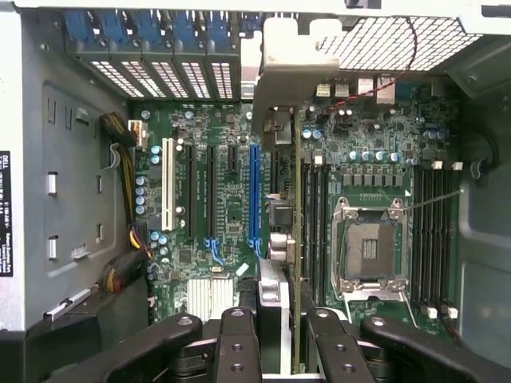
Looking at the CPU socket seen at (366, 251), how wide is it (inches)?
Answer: That'd be about 3.1 inches.
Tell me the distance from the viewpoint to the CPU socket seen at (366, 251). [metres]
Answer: About 0.311 metres.
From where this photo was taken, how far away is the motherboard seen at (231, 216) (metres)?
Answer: I'd estimate 0.306 metres.
